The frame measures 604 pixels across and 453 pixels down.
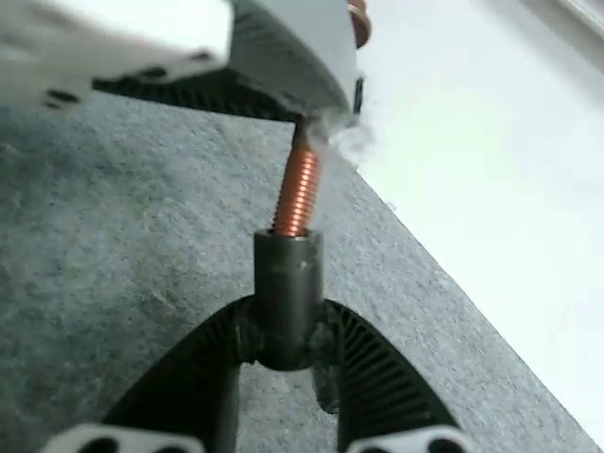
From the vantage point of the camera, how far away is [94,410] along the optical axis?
0.155 metres

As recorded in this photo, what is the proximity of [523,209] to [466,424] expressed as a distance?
8.21 inches

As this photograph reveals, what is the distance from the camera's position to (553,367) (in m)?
0.411

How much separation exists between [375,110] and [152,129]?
25.5cm

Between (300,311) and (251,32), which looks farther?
(300,311)

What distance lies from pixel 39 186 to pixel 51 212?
1.7 centimetres

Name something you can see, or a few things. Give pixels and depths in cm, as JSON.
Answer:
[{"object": "black sleeve", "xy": [285, 283], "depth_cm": 10.3}]

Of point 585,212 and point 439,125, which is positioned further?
point 439,125

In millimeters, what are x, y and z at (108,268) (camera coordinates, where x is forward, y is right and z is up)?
(197, -94, -19)

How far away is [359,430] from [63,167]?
0.207 m

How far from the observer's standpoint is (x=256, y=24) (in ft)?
0.227

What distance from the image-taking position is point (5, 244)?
6.86 inches

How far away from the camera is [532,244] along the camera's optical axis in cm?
40.3

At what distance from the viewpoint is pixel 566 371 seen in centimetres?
40.6

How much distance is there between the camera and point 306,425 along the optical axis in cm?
20.8

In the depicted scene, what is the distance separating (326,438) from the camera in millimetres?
211

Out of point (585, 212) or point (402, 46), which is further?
point (402, 46)

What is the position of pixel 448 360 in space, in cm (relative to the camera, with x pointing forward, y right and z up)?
(33.4, 10.6, -10.5)
